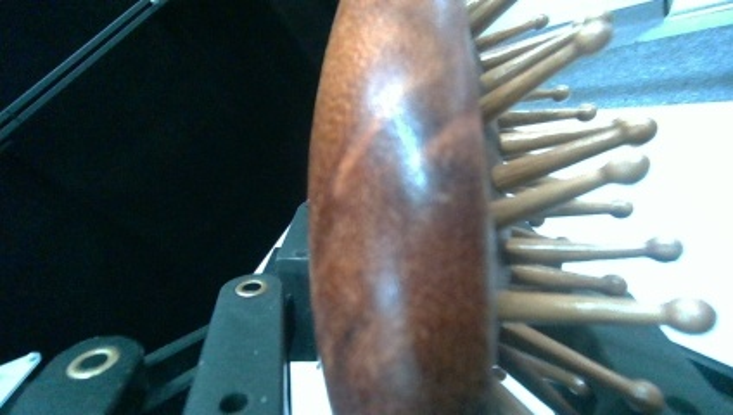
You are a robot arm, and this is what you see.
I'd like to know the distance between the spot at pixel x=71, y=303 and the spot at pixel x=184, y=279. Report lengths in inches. Roughly 11.6 inches.
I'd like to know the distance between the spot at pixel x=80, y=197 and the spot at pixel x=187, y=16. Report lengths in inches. Roughly 23.0 inches.
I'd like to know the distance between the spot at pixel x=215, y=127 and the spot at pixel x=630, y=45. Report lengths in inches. Roughly 55.2 inches.
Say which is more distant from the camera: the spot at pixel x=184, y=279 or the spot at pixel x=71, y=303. My answer is the spot at pixel x=184, y=279.
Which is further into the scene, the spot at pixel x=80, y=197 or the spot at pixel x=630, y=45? The spot at pixel x=630, y=45, by depth.
